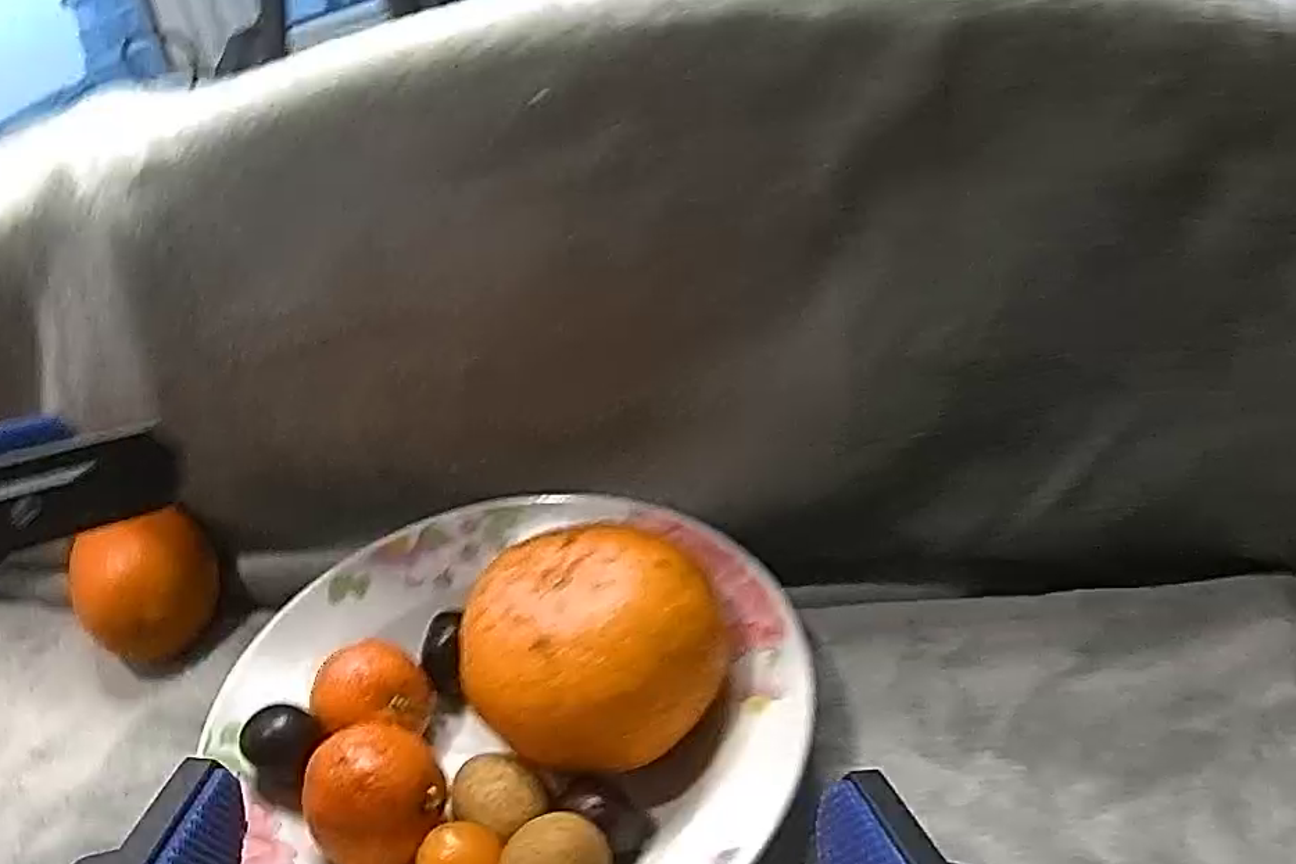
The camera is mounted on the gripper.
<question>Considering only the tiny orange fruit at (x=143, y=577) and the large orange at (x=590, y=640), is the tiny orange fruit at (x=143, y=577) in the foreground or the background?</question>
<answer>the background</answer>
<question>Reading this photo right to left, which comes first, the large orange at (x=590, y=640) or the tiny orange fruit at (x=143, y=577)?</question>
<answer>the large orange</answer>
<question>Imagine walking toward the camera from a point far beyond both objects along its line of sight. Which would you reach first, the large orange at (x=590, y=640) or the tiny orange fruit at (x=143, y=577)?</question>
<answer>the tiny orange fruit</answer>
<question>To narrow the gap between the tiny orange fruit at (x=143, y=577) and the large orange at (x=590, y=640) by nudging only the large orange at (x=590, y=640), which side of the large orange at (x=590, y=640) do you touch, right or left, in the camera's view?</question>
<answer>right</answer>
